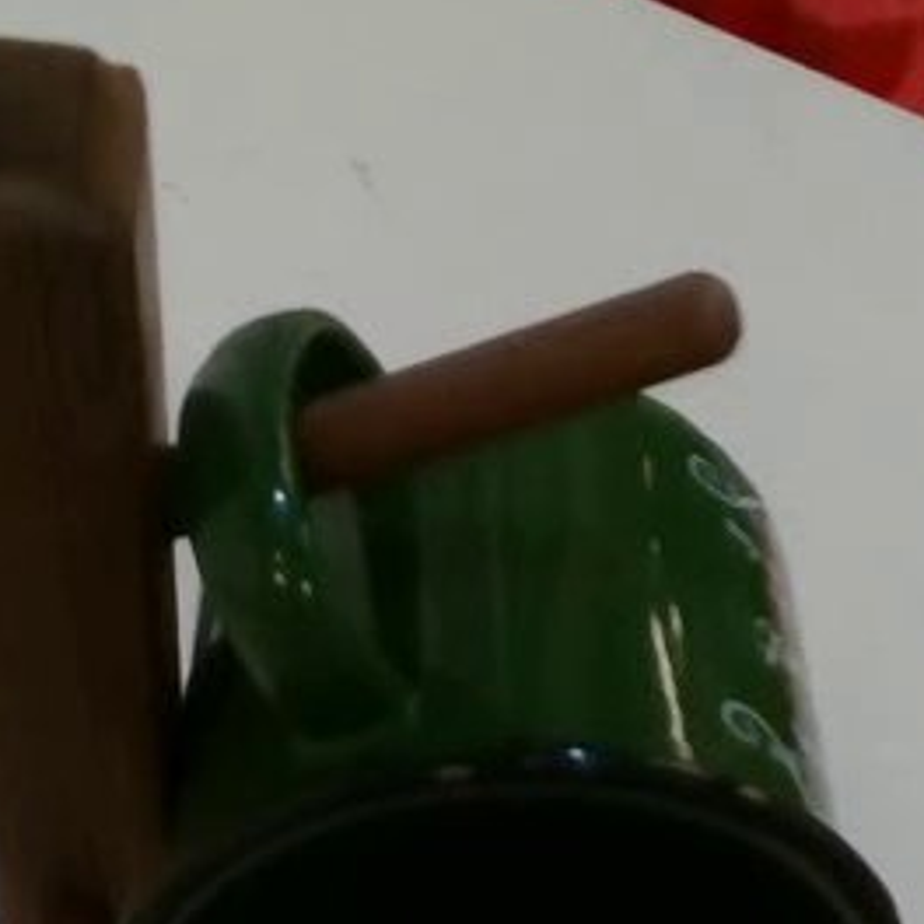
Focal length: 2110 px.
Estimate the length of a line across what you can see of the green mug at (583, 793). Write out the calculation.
Actual size: about 7.7 cm
Opposite edges: (179, 739), (827, 827)
Size in pixels = sqrt((827 - 179)^2 + (827 - 739)^2) = 654 px
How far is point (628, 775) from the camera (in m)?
0.218
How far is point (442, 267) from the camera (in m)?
0.648
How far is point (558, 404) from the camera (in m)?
0.207
